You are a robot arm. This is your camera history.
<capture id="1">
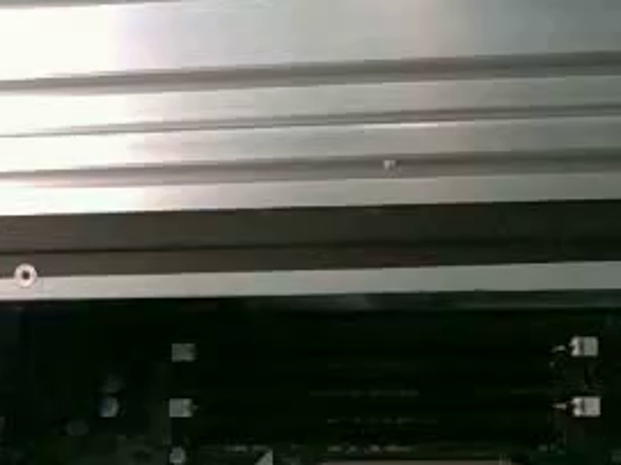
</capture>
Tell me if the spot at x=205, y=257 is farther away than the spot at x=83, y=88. No
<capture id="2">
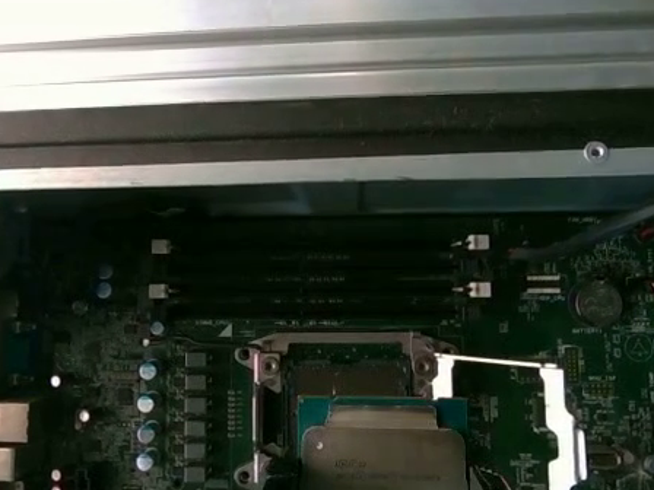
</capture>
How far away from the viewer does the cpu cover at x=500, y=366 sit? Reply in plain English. The camera is 26.7 centimeters from the cpu cover at x=500, y=366.
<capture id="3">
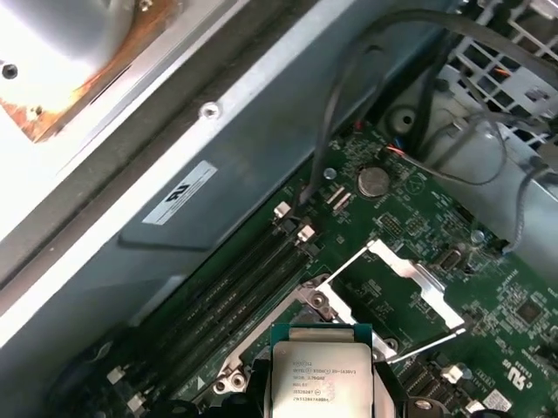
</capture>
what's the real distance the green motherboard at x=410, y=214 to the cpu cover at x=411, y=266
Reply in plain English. Best guess: 6.4 centimeters.
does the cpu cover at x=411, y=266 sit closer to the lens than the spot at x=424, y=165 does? Yes
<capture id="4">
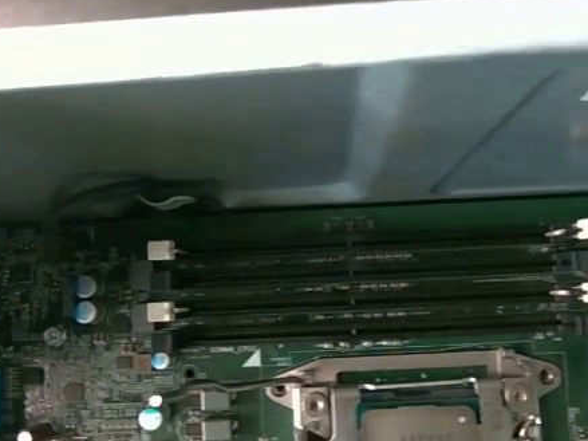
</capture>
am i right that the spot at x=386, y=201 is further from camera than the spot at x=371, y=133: Yes
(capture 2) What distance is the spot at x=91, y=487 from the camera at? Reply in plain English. Approximately 27.1 centimeters.
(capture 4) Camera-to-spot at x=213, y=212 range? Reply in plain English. Its depth is about 19.7 centimeters.
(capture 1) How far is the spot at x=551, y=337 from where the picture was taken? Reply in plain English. That's 32.5 centimeters.
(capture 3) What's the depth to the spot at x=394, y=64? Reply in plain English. 22.6 centimeters or so.
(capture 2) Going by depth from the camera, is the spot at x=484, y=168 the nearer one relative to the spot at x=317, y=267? Yes
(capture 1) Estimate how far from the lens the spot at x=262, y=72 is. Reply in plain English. 38.3 centimeters from the camera.
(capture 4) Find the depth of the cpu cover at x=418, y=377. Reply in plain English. 18.2 centimeters.
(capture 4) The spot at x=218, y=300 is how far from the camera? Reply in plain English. I'd say 19.0 centimeters.
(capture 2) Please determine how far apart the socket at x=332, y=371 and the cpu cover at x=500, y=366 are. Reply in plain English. I get 7.6 centimeters.
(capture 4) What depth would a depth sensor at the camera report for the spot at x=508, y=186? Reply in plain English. Its depth is about 17.6 centimeters.
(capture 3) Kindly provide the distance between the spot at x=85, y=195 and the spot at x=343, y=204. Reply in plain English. approx 16.9 centimeters
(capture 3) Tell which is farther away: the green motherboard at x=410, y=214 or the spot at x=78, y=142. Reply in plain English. The more distant is the spot at x=78, y=142.
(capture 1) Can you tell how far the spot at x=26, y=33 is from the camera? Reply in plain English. Approximately 40.2 centimeters.
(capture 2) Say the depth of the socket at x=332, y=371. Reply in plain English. Looks like 26.8 centimeters.
